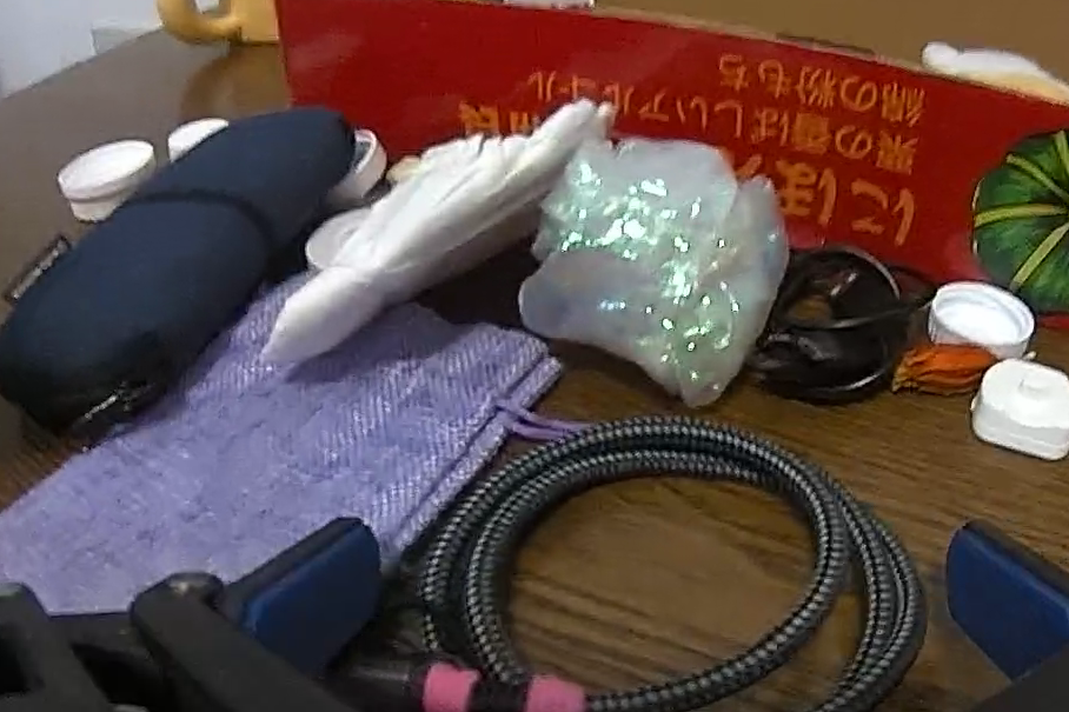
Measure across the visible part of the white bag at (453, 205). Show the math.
Physical size ≈ 8.6 cm
Endpoints: (282, 307), (607, 115)
Apparent size = √((607 − 282)² + (307 − 115)²) = 377 px
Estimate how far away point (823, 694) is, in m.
0.134
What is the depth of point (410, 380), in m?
0.201
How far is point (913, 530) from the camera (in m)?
0.179
